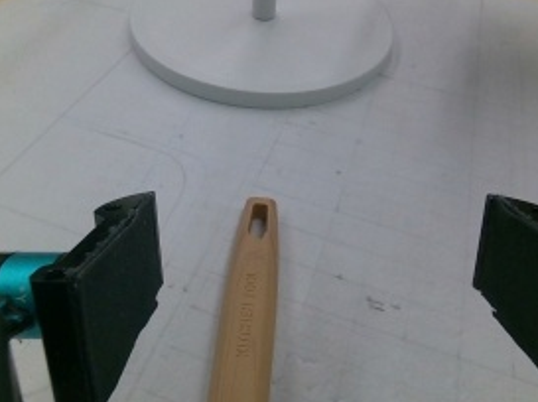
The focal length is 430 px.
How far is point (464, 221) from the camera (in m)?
0.24
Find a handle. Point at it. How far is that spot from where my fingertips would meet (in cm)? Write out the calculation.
Where the fingertips would meet: at (312, 225), depth ≈ 11.4 cm
Handle: at (245, 324), depth ≈ 17.2 cm
Forward = object depth - fingertip depth = 17.2 - 11.4 = 5.8 cm
Right of the fingertips ≈ -2.2 cm
Down from the fingertips ≈ 4.4 cm
Straight-line distance = √(forward² + right² + down²) = √(5.8² + (-2.2)² + 4.4²) = 7.6 cm
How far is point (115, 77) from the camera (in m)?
0.30
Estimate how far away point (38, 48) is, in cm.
31.3
